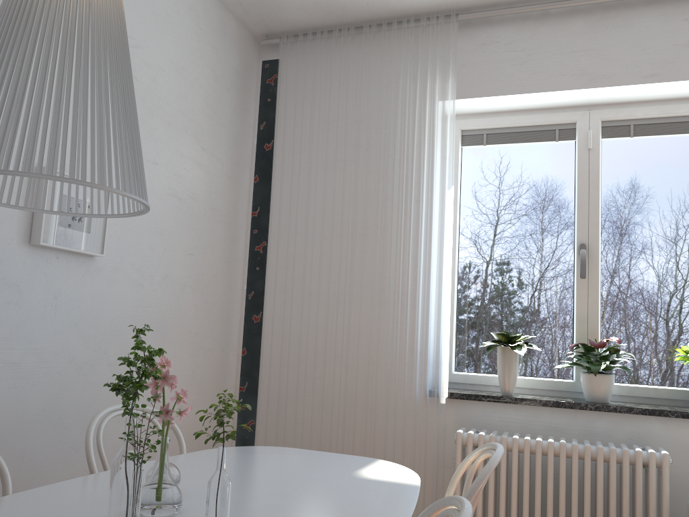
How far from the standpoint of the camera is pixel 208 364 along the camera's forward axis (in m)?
3.10

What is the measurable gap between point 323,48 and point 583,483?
256cm

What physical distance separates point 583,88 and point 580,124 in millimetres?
242

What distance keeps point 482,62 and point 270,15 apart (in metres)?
1.18

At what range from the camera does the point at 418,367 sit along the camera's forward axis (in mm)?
2950

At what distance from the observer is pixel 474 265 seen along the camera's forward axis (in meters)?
3.26

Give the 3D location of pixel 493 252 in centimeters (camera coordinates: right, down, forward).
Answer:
(81, -9, 323)

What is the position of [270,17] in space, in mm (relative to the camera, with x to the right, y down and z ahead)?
(-408, -1389, 3302)

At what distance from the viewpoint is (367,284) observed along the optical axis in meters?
3.10

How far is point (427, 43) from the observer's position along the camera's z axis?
315cm

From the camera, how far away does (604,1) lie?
288cm

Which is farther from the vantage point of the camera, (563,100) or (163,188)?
(563,100)

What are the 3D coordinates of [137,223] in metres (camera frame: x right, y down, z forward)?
(-0.89, -0.19, 2.57)

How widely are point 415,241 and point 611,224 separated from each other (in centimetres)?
101

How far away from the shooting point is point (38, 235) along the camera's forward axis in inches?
80.2

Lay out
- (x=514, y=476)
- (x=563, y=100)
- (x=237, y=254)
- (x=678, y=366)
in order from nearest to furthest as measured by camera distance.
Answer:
(x=514, y=476) < (x=678, y=366) < (x=563, y=100) < (x=237, y=254)

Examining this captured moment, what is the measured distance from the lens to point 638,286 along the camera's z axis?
297cm

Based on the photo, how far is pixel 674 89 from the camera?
2881 millimetres

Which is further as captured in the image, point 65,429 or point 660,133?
point 660,133

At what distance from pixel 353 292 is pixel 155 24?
5.15ft

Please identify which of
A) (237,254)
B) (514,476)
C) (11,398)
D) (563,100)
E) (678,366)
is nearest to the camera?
(11,398)

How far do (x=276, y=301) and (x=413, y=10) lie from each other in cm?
171
